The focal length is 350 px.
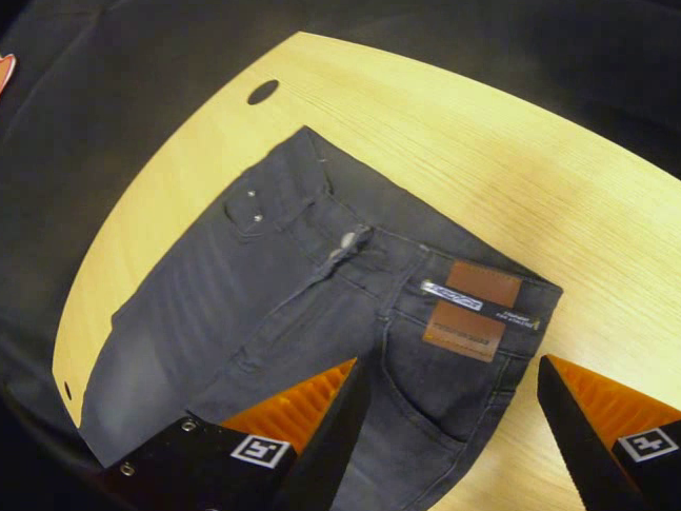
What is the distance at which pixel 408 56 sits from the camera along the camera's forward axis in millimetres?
596

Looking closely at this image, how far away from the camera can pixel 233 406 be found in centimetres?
24.8

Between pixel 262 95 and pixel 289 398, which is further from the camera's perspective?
pixel 262 95

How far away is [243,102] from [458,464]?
0.54 m

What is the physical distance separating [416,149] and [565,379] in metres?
0.25

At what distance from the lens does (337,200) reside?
0.926 feet

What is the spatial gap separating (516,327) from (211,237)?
0.30 metres

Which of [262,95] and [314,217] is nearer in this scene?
[314,217]

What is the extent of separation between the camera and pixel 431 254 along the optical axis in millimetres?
216

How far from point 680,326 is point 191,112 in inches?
27.69

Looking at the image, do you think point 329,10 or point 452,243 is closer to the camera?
point 452,243

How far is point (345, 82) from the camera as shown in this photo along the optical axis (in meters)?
0.37

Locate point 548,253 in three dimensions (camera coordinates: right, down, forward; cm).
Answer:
(14.2, 0.1, 20.1)

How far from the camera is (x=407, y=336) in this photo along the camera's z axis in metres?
0.20

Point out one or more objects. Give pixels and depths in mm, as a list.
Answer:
- table (566,194): 207 mm

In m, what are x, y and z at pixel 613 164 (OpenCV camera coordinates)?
(0.212, -0.080, 0.194)

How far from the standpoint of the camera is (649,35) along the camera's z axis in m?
0.26

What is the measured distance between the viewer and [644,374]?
13.8 cm
